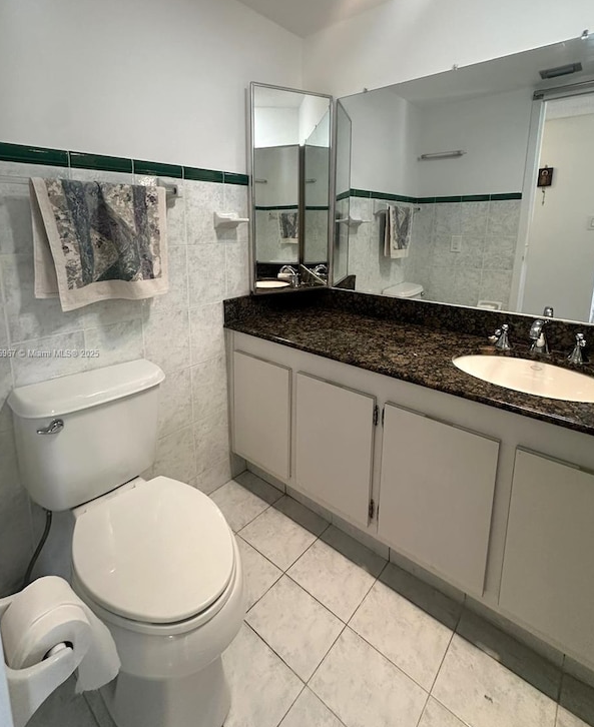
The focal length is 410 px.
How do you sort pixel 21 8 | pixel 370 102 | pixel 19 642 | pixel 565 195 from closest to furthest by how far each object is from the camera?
1. pixel 19 642
2. pixel 21 8
3. pixel 565 195
4. pixel 370 102

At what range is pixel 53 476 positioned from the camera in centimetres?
120

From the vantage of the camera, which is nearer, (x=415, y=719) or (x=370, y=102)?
(x=415, y=719)

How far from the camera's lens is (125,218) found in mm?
1299

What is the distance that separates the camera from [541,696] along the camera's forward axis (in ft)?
3.89

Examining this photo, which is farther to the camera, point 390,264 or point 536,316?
point 390,264

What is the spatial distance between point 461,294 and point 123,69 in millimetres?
1486

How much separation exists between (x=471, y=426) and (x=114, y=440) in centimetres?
110

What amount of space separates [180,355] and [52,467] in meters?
0.65

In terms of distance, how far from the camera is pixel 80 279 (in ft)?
4.10

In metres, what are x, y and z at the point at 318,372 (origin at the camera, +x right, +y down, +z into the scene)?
(0.08, 0.03, 1.56)

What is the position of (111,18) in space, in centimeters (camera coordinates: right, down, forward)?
(-60, -111, 127)

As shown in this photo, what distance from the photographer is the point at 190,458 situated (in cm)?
187

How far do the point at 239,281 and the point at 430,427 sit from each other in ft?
3.58

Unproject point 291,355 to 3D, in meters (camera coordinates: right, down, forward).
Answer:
(-0.02, -0.03, 1.63)

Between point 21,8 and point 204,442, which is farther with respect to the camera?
point 204,442

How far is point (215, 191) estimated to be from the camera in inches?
65.9

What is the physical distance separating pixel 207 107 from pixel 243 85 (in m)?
0.24

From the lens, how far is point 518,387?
1.40 m

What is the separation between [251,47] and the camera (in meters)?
1.69

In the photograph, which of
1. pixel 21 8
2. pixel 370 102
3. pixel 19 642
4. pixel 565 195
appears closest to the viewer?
pixel 19 642

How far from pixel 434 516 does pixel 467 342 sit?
25.8 inches

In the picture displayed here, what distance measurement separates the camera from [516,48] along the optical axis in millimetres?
1370
